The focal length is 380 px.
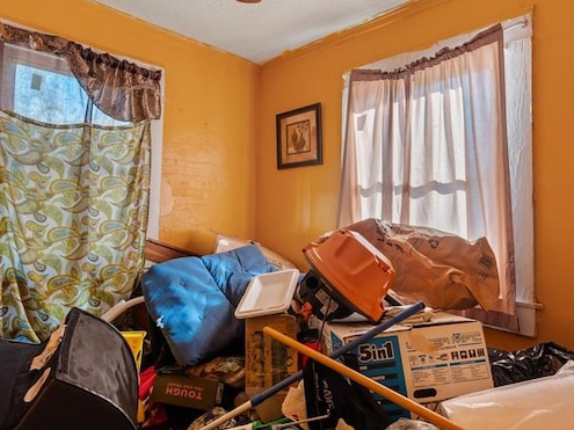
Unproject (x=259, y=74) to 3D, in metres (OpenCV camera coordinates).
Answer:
(-0.24, -1.21, 3.33)

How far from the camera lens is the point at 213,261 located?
7.76ft

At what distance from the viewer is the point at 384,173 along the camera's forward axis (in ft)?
7.96

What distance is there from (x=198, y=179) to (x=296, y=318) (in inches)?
62.7

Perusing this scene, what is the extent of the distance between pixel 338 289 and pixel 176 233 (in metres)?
1.58

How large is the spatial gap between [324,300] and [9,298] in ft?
5.25

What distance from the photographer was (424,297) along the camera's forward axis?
1.81 meters

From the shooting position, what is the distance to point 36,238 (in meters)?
2.00

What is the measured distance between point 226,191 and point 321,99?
102 centimetres

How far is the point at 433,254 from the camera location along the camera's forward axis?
1890 mm

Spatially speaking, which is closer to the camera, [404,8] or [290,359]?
[290,359]

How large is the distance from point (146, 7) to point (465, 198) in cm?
221

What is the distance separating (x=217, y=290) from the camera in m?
2.17

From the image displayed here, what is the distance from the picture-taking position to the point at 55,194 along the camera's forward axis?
2087 mm

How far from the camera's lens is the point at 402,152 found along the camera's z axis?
235 centimetres

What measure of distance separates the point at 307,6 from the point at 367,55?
51 centimetres

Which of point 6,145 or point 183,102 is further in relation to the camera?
point 183,102

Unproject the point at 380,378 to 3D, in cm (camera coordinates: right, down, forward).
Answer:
(34, 59, 138)

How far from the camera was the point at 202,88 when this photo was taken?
2.91 m

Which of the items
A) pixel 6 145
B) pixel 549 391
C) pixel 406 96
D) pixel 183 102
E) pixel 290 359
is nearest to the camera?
pixel 549 391

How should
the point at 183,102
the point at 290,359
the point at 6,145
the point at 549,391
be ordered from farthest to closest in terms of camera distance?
the point at 183,102 → the point at 6,145 → the point at 290,359 → the point at 549,391

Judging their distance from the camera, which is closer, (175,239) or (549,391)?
(549,391)

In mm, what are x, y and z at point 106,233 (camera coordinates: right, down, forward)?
(-1088, 112, 2253)
